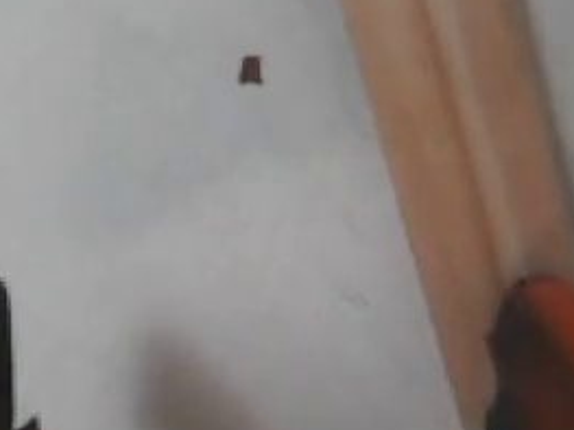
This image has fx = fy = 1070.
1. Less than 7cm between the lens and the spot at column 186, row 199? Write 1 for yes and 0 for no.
0
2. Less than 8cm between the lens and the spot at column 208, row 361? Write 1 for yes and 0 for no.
0
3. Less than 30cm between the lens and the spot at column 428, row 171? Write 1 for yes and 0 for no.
1
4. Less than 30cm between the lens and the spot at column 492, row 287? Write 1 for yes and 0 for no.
1
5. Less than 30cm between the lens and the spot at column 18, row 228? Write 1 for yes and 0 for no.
1
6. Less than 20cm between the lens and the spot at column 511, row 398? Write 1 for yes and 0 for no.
1
